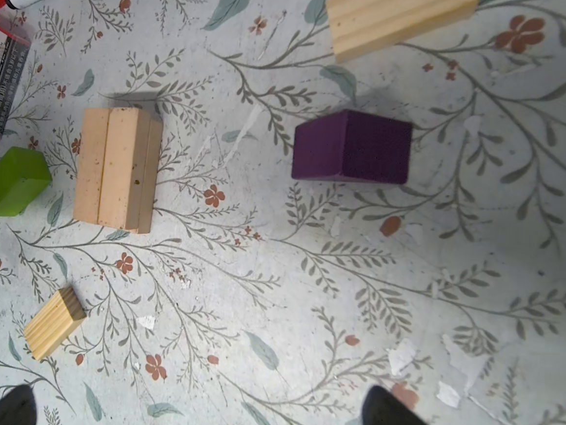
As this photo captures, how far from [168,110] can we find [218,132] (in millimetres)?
44

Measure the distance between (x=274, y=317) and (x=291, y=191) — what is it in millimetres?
71

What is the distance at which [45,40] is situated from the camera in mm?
255

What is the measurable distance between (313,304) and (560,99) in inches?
5.40

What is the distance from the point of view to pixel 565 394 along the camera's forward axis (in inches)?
6.79

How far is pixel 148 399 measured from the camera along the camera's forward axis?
8.75 inches

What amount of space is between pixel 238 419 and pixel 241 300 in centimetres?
7.1

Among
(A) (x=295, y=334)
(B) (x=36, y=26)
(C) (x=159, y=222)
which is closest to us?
(A) (x=295, y=334)

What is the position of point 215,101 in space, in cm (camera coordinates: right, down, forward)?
(-4.6, -6.8, 21.3)

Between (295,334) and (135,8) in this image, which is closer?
(295,334)

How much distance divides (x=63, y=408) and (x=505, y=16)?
376 mm

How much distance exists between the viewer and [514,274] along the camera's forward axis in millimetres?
177

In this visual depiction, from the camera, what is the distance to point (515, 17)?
17.8 centimetres

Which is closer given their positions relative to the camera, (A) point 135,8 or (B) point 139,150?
(B) point 139,150

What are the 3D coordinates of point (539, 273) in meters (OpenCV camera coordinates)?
(0.106, 0.025, 0.175)

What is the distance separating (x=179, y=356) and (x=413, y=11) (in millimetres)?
226

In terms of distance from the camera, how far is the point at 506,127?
7.03 inches

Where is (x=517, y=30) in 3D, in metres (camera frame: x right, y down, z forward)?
(0.099, -0.075, 0.178)

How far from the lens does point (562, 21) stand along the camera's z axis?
0.175 meters

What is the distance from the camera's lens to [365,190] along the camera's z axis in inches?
7.54

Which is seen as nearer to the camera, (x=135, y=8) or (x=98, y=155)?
(x=98, y=155)

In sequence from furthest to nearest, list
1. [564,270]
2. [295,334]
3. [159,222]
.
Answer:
[159,222], [295,334], [564,270]

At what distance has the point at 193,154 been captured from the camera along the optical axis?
0.217 meters
